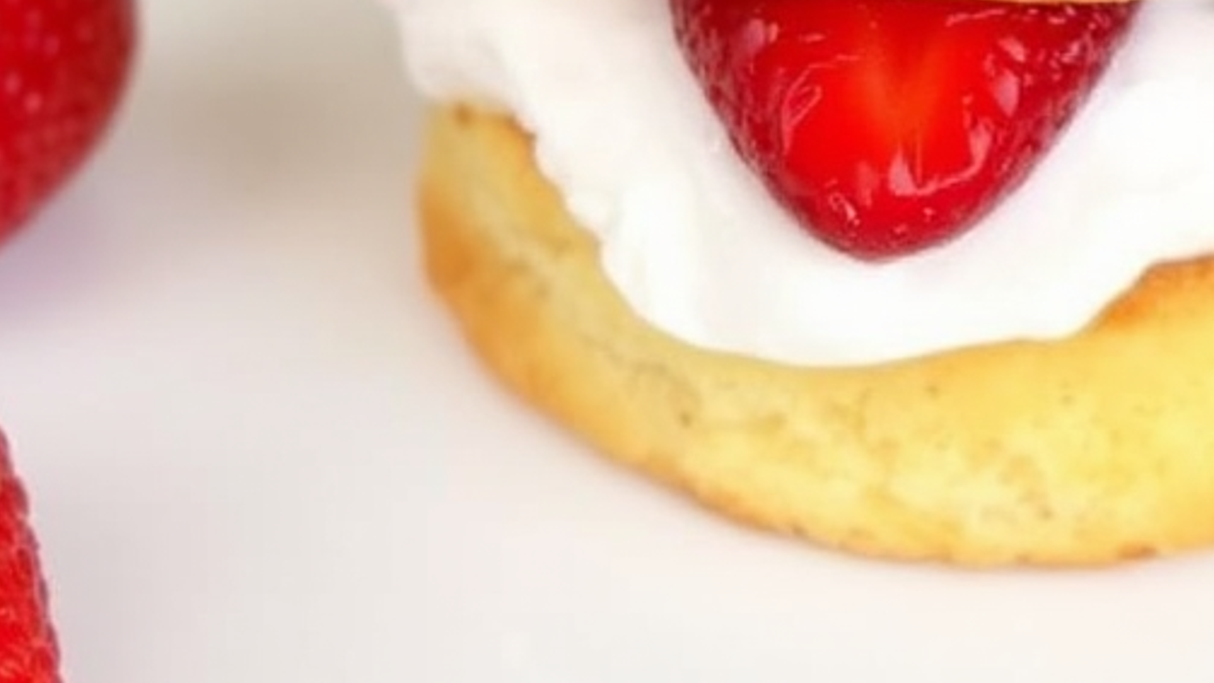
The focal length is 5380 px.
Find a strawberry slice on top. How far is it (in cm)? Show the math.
Pixel: (886, 97)
Opposite edges: (693, 78), (1075, 107)
Size in the image = sqrt((1075 - 693)**2 + (107 - 78)**2) = 383 px
Actual size ~ 2.4 cm
Depth = focal length * actual size / size in the image = 5380 * 2.4 / 383 = 33.7 cm
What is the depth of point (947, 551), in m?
0.350
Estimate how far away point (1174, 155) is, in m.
0.347
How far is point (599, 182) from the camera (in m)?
0.351
